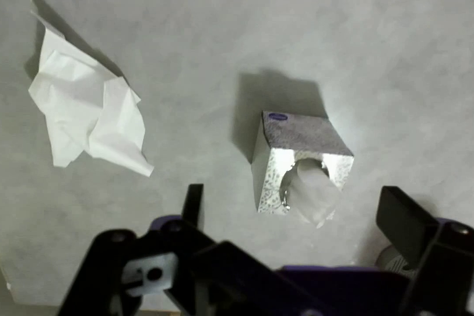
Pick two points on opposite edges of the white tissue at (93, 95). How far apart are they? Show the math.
True span ≈ 14.5 cm
Endpoints: (38, 106), (131, 89)
Span in pixels = √((131 - 38)² + (106 - 89)²) = 95 px
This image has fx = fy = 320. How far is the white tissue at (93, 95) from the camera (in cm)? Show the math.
Distance from the camera = focal length × true span / span in pixels = 320 × 14.5 / 95 = 48.8 cm
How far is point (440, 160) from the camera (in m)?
0.577
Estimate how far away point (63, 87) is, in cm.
49.6
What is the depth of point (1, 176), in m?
0.616
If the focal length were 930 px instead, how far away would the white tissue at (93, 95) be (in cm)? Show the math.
Distance from the camera = focal length × true span / span in pixels = 930 × 14.5 / 95 = 141.9 cm
